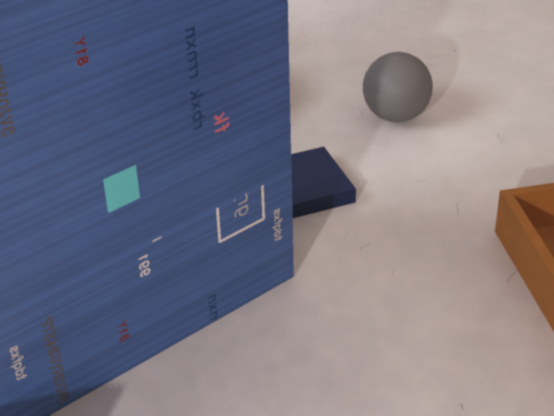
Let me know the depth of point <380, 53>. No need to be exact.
approx. 74cm

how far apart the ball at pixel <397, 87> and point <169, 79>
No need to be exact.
approx. 23cm

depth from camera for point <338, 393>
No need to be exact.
approx. 49cm

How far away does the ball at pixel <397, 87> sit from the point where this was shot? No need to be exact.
approx. 64cm

